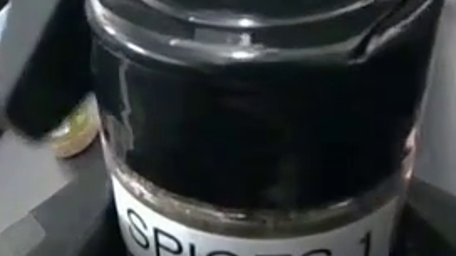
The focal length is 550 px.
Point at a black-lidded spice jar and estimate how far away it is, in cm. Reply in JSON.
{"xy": [262, 161], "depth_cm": 6.0}
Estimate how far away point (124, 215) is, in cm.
7.5
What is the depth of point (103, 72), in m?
0.07
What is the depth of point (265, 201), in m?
0.06
